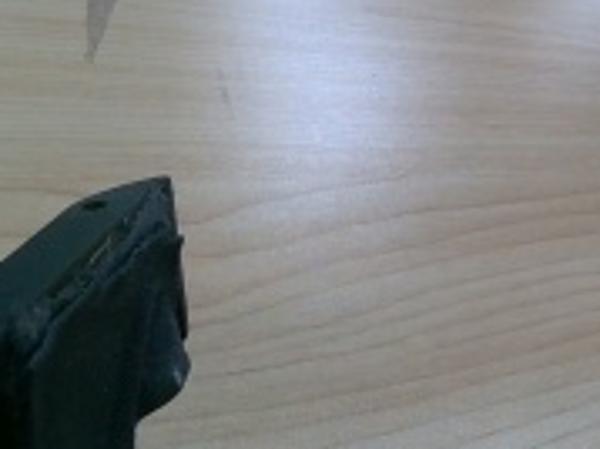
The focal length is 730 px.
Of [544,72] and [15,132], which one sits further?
[544,72]

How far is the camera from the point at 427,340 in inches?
6.11

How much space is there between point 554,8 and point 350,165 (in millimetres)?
154

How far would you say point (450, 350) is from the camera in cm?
15.4

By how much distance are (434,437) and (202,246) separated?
66 mm

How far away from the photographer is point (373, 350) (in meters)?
0.15

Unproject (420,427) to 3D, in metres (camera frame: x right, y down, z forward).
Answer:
(0.024, 0.039, 0.140)

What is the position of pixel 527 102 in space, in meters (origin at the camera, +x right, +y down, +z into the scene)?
(0.076, -0.041, 0.233)

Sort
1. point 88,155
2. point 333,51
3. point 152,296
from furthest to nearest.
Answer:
point 333,51 → point 88,155 → point 152,296

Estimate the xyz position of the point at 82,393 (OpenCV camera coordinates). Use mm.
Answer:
(-21, 17, 76)

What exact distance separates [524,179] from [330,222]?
0.204 ft

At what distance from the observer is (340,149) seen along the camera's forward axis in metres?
0.20

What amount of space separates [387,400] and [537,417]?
31 mm

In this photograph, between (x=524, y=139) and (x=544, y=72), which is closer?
(x=524, y=139)

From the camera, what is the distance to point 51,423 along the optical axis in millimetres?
72

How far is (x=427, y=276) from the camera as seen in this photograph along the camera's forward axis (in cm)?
16.9

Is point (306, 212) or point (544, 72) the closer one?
point (306, 212)

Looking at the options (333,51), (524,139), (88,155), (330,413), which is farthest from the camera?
(333,51)

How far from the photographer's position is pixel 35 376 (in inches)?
2.68

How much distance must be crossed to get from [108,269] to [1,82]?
140mm

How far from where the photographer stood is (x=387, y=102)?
22.1 cm

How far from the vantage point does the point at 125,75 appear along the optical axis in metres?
0.21
